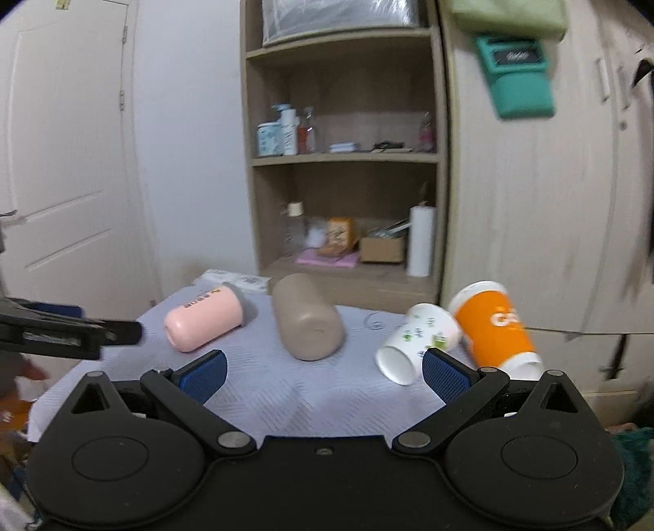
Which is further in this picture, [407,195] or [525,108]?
[407,195]

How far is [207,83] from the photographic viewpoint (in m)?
1.031

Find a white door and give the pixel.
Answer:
(69, 163)

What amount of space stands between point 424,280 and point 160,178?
1.301 metres

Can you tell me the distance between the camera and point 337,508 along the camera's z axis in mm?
40

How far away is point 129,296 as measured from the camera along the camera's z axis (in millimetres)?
1342

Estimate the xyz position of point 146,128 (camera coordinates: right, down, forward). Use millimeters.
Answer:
(-879, -776, 1194)

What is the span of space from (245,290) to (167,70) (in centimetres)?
113.4

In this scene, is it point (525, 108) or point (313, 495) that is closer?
point (313, 495)

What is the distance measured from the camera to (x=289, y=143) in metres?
0.738

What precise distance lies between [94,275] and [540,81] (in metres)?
1.688

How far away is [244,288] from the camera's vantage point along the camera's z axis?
1.054 meters

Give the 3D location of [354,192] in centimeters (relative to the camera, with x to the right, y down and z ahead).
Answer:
(10.5, -30.1, 96.7)

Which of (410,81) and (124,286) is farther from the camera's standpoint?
(124,286)

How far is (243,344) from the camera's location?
0.399 metres

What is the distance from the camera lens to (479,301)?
0.336m

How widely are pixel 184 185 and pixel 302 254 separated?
76.7cm

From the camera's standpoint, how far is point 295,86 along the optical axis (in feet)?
2.845
